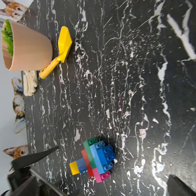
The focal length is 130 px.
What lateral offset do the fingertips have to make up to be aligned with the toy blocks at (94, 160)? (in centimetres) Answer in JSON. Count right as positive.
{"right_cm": -2.5}
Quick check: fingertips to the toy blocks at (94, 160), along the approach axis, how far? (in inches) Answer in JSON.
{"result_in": 6.2}
